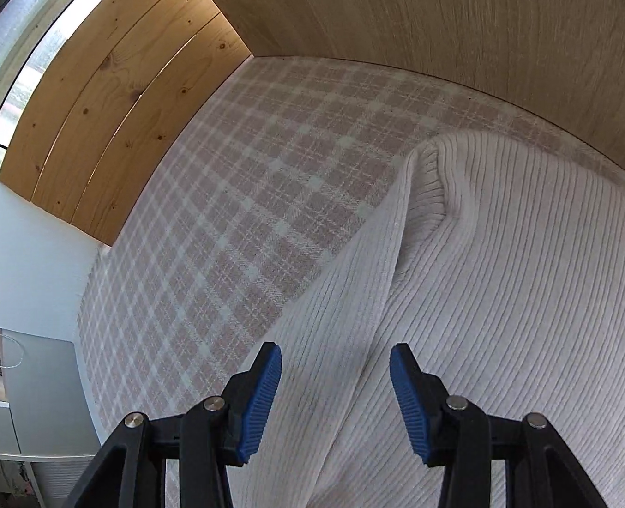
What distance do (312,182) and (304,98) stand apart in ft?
0.276

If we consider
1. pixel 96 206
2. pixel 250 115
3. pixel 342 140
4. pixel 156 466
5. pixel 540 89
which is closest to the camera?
pixel 156 466

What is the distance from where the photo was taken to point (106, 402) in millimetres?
244

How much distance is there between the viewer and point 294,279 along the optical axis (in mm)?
149

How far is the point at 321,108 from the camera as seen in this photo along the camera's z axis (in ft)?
0.595

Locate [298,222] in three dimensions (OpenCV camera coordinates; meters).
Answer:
(-0.008, -0.018, 0.159)

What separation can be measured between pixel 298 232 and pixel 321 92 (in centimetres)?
11.4

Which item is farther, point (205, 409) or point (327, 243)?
point (327, 243)

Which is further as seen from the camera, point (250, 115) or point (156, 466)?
point (250, 115)

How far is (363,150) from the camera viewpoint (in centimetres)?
15.2

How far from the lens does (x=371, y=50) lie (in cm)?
16.4

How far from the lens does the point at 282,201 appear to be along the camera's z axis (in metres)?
0.170

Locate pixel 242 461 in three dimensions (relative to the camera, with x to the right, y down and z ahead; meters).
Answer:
(-0.020, 0.055, 0.060)

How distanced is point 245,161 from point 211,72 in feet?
0.825

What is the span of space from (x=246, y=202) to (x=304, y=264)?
68 mm

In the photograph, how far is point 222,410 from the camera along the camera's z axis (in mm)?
73

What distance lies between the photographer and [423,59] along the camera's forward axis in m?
0.141
